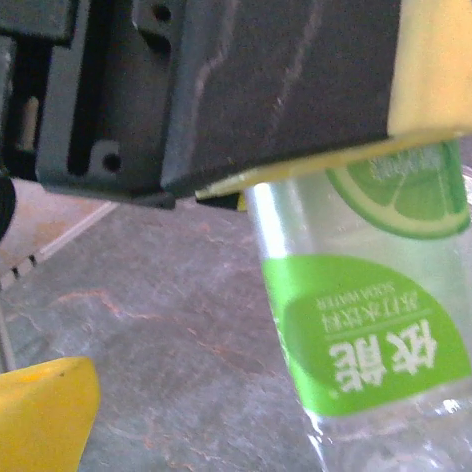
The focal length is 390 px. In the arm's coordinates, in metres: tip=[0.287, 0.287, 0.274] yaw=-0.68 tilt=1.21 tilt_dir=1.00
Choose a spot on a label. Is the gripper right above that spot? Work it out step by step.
Label: pixel (372, 337)
Spot straight below the gripper: (294, 378)
Gap right in the picture ≈ 0.020 m
Gap up in the picture ≈ 0.006 m
Picture right, in the arm's axes = (cos(yaw), sin(yaw)) = (cos(-0.68), sin(-0.68)) = (0.778, -0.629)
Picture up, in the arm's axes = (-sin(yaw), cos(yaw)) = (0.629, 0.778)
Move = gap right × picture right + gap up × picture up = 0.020 × (0.778, -0.629) + 0.006 × (0.629, 0.778) = (0.019, -0.008) m
Target = tip + move = (0.287, 0.287) + (0.019, -0.008) = (0.306, 0.279) m
Distance to move = √(0.019² + (-0.008)²) = 0.021 m
Lined up (within 0.02 m)? 0.021 ≥ 0.02, so no
